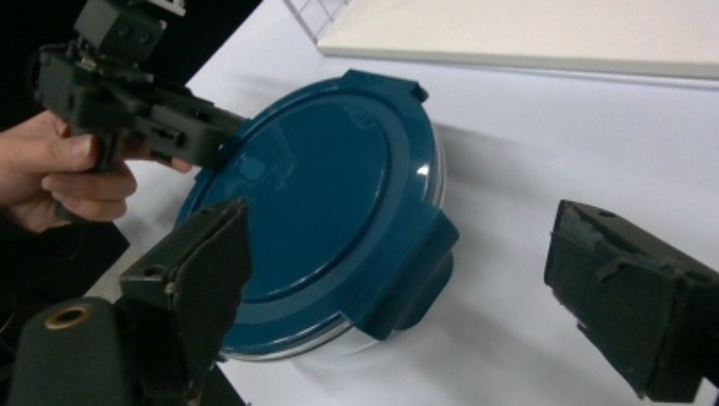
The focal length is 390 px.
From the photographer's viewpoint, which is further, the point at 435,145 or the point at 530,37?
the point at 530,37

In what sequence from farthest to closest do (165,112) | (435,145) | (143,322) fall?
1. (165,112)
2. (435,145)
3. (143,322)

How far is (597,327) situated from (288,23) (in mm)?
459

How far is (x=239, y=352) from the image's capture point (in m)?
0.14

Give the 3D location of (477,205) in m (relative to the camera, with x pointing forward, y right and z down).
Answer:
(0.205, 0.063, 0.001)

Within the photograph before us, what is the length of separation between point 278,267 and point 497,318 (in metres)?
0.10

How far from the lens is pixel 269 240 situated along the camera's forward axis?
6.50 inches

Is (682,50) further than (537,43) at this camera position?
No

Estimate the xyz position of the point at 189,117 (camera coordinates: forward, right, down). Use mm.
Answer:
(208, -92, -47)

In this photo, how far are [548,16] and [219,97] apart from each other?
34.0 centimetres

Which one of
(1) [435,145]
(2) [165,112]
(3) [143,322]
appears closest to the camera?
(3) [143,322]

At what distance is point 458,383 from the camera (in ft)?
0.54

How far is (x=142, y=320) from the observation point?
63 millimetres

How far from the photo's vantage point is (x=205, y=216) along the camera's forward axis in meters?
0.09

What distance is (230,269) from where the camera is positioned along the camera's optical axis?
0.280 ft

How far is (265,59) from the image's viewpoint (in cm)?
42.9

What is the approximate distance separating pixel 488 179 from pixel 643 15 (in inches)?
4.59

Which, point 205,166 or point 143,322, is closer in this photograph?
point 143,322

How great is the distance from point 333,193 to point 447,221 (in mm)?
51

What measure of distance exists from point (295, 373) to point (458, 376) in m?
0.09

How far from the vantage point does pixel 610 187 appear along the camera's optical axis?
177mm

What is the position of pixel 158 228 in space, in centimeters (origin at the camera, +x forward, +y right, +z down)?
(35.0, -18.4, 2.3)

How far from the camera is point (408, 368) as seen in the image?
178 millimetres
